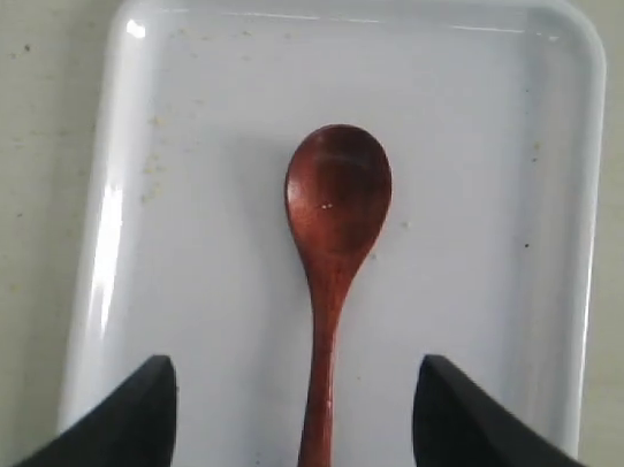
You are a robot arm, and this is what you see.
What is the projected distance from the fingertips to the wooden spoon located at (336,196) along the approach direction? About 113 mm along the axis.
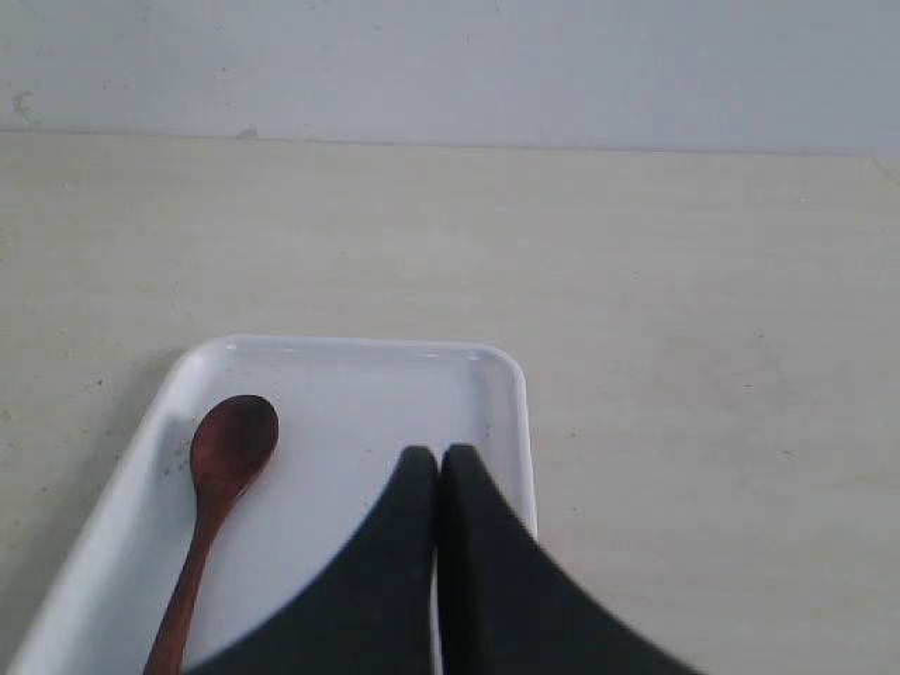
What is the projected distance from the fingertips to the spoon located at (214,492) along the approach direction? About 165 mm along the axis.
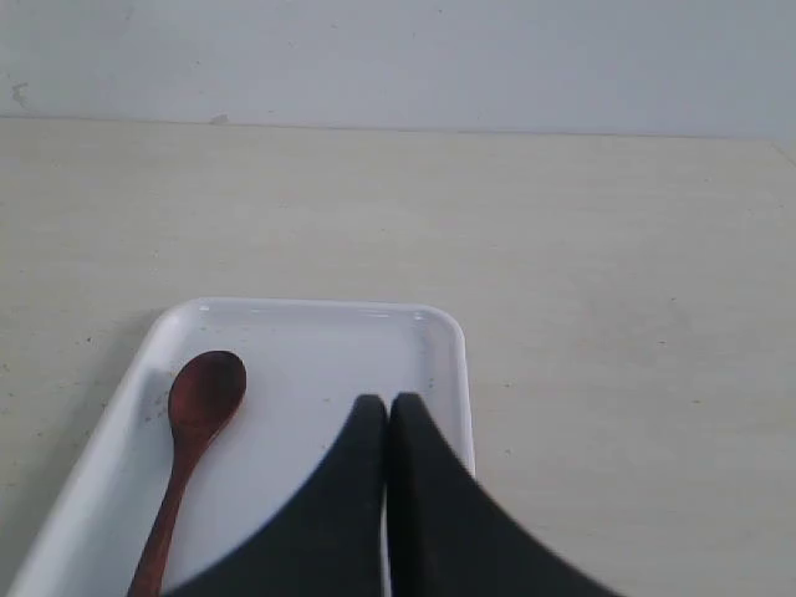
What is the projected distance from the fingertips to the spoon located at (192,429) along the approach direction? About 169 mm along the axis.
